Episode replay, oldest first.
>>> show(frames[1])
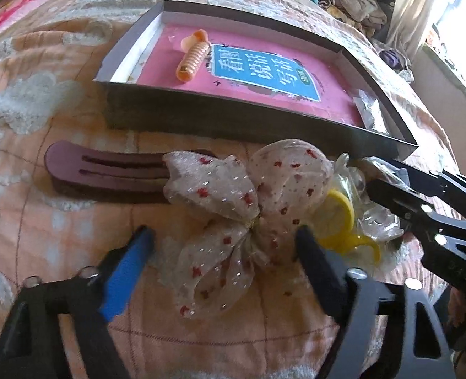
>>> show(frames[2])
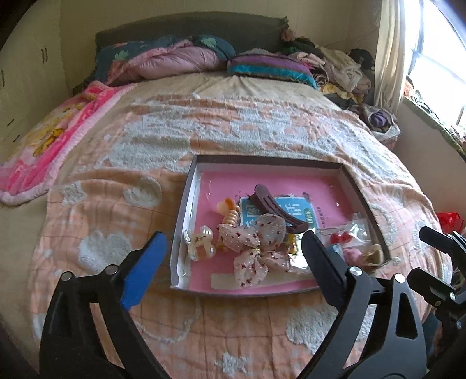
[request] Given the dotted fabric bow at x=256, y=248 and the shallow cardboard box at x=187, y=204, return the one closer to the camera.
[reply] The dotted fabric bow
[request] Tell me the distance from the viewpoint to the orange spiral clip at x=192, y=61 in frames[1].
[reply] 6.5 inches
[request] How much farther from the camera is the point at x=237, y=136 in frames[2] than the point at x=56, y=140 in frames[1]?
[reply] 12.4 inches
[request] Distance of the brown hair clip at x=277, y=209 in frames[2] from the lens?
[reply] 10.3 inches
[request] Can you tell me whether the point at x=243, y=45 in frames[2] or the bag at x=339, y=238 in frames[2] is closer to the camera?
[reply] The bag at x=339, y=238 in frames[2]
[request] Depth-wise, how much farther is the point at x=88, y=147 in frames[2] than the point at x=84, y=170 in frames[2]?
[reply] 2.8 inches
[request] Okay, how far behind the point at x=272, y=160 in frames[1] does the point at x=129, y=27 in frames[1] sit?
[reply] 1.3 inches
